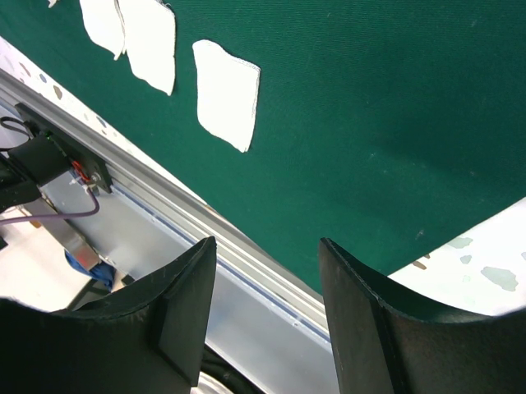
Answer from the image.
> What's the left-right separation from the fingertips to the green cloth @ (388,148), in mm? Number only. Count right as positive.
63
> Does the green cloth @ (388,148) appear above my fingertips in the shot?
yes
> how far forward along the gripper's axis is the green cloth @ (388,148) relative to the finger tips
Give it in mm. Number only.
48
